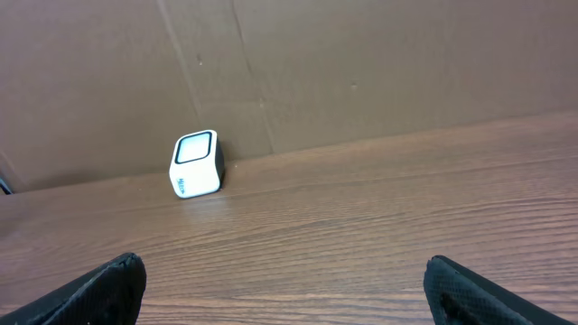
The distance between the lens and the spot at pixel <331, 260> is 336 mm.
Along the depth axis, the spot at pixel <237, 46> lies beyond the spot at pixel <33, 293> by 156 mm.
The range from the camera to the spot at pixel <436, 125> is 571 mm.
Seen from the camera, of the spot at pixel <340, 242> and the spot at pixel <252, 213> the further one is the spot at pixel <252, 213>.
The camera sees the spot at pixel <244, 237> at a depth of 410 mm.
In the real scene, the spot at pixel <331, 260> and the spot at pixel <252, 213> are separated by 167 mm, point to point.
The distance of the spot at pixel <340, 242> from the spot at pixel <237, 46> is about 413 mm.
